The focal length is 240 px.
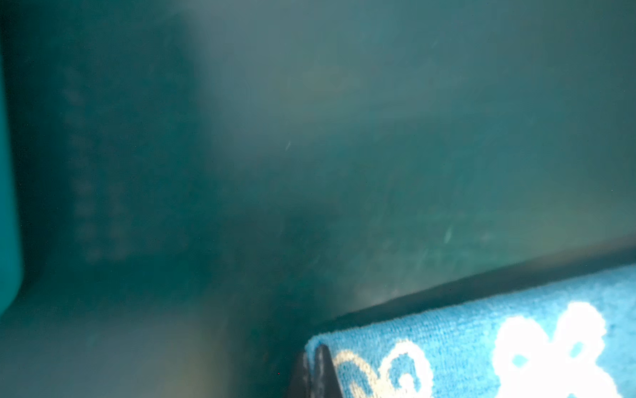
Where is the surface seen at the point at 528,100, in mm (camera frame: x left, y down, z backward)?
(-85, -37, -103)

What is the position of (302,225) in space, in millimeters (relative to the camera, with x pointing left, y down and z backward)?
(7, 10, -96)

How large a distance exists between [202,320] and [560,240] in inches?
5.77

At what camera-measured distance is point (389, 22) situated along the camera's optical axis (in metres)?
0.104

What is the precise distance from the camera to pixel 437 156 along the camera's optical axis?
100 mm

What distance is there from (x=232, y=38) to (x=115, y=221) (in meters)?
0.084

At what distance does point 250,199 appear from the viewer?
0.315ft

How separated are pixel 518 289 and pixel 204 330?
0.127 m

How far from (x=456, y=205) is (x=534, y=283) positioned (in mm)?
42

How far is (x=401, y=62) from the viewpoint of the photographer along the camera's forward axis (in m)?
0.102

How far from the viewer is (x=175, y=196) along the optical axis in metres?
0.095

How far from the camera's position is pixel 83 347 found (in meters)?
0.089

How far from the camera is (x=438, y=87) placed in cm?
10.2

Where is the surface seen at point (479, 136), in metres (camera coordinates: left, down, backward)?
(-0.065, -0.023, -0.101)

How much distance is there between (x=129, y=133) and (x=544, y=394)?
19.1 centimetres

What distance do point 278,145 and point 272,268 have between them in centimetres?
4.6

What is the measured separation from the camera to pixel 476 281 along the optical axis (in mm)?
97

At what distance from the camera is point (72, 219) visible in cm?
9.3
